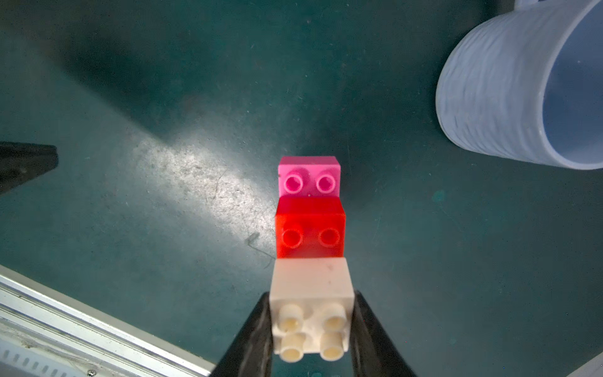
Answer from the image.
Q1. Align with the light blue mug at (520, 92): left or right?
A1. right

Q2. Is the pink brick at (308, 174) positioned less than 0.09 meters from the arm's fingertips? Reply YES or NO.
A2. YES

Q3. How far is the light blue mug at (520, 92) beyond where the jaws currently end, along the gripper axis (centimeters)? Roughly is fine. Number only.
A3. 6

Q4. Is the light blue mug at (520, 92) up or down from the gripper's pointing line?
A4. up

